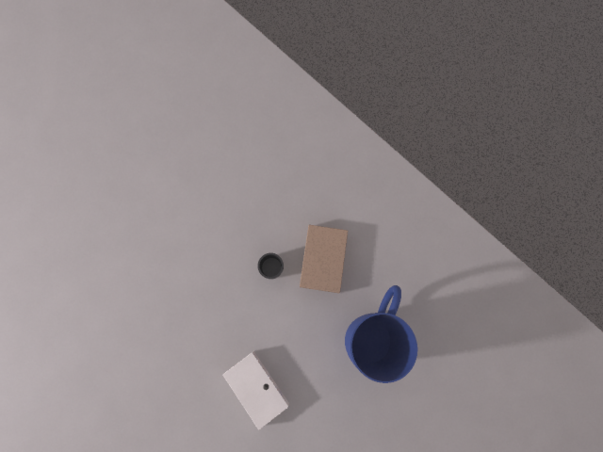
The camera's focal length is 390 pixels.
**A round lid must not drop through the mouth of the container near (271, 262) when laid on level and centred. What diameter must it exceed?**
3.1 cm

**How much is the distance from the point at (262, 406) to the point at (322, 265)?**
20.6 cm

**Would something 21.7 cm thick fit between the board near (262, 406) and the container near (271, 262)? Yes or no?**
No

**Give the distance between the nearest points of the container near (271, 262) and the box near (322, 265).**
2.6 cm

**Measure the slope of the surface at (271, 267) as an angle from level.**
0°

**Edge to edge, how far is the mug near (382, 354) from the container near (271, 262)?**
11.8 cm

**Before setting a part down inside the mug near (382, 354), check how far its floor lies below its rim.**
10.1 cm

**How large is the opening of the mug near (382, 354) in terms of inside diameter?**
7.5 cm

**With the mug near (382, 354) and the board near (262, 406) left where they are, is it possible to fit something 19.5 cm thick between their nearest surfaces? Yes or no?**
No

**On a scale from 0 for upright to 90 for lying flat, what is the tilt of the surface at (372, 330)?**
90°

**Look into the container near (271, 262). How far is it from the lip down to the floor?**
2.5 cm

